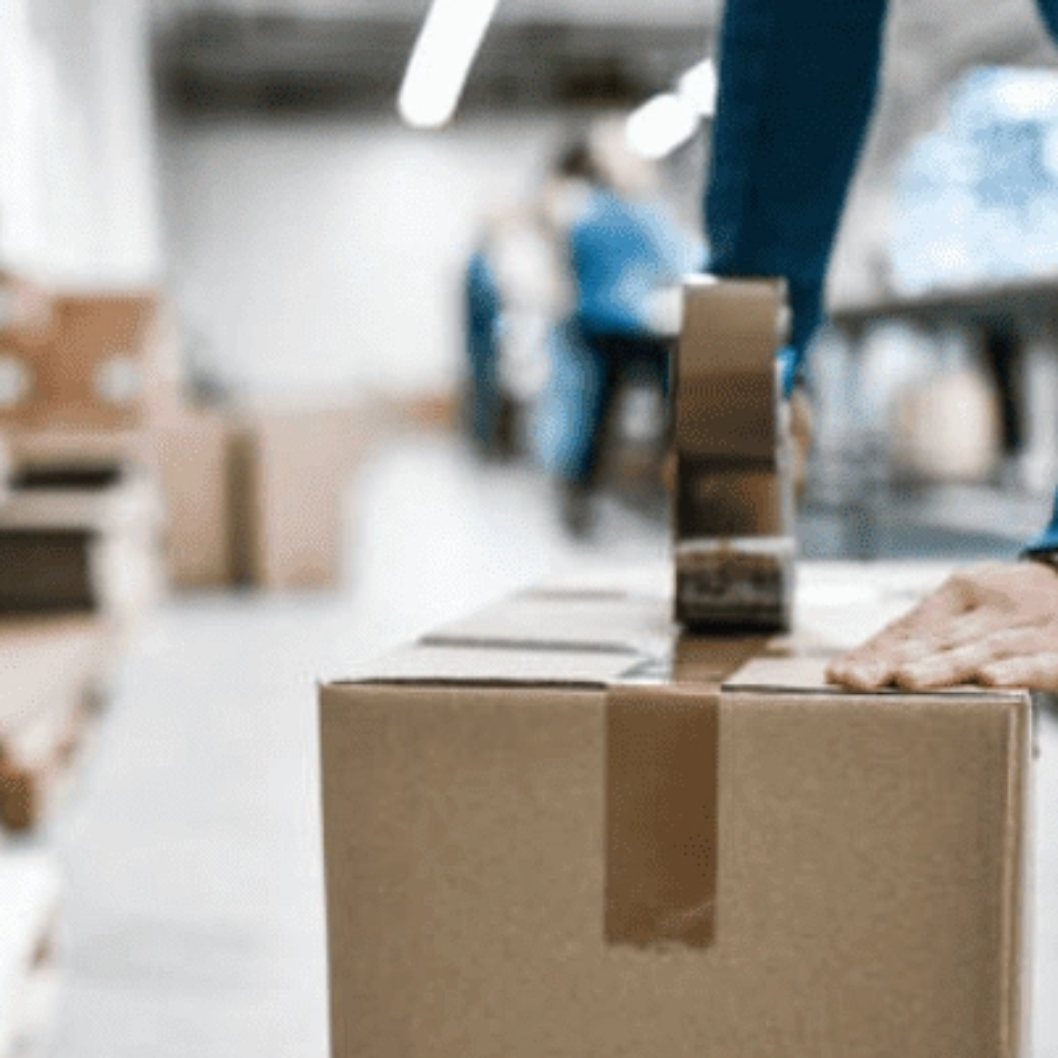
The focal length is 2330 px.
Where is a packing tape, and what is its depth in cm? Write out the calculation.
Position in the image: (669, 796)
Opposite edges: (648, 946), (688, 638)
Apparent size = √((688 − 648)² + (946 − 638)²) = 311 px
Physical size ≈ 13.6 cm
Depth = focal length × physical size / apparent size = 2330 × 13.6 / 311 = 101.9 cm
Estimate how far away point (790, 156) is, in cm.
125.6
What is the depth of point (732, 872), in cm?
102.0
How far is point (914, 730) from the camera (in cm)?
100.4
